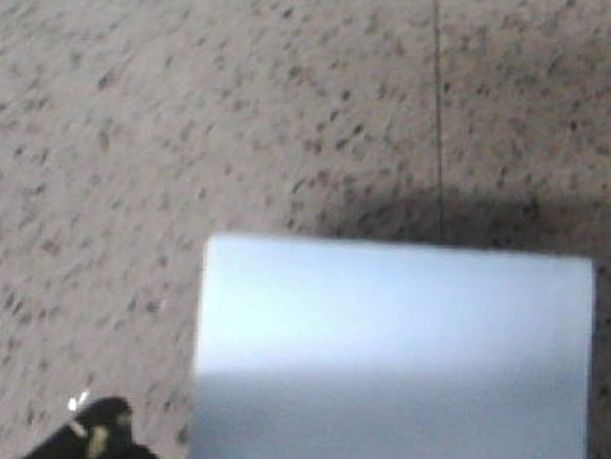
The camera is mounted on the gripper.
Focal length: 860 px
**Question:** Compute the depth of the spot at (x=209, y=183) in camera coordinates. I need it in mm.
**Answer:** 196mm

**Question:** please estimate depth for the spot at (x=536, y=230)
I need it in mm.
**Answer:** 184mm

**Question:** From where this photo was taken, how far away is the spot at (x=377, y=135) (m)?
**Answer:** 0.192m

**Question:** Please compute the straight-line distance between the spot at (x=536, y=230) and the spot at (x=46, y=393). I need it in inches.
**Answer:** 4.4in

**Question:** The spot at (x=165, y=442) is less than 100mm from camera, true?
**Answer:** no

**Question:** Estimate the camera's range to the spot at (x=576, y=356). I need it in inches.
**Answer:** 4.9in

